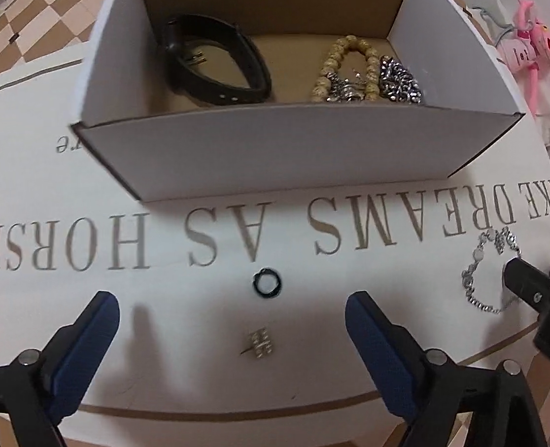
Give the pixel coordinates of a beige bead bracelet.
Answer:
[347,69]

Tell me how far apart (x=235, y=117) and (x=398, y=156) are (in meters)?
0.078

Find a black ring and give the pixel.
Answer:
[267, 283]

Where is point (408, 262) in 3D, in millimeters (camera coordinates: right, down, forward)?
(71, 21, 148)

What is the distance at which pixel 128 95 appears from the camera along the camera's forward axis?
0.115 m

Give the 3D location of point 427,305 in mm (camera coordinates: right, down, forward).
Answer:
(82, 44, 142)

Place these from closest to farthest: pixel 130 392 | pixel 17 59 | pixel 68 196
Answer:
pixel 130 392, pixel 68 196, pixel 17 59

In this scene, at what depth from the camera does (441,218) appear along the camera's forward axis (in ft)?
0.512

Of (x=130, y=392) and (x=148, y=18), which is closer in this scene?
(x=130, y=392)

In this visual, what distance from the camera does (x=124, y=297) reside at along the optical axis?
0.425ft

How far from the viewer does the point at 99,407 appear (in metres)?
0.113

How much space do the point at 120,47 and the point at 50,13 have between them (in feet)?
0.697

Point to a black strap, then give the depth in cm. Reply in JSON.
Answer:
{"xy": [214, 66], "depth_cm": 16.6}

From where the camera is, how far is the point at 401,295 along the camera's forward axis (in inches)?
5.62

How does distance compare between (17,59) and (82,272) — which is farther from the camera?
(17,59)

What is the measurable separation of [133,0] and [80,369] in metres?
0.169

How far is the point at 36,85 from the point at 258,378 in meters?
0.247

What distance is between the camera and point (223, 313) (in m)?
0.133

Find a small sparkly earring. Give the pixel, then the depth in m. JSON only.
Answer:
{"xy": [260, 344], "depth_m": 0.131}

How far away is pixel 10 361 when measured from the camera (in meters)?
0.110

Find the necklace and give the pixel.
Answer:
[490, 268]

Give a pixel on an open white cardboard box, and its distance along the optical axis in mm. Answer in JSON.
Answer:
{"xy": [292, 149], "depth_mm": 109}

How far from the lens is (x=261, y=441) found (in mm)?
118
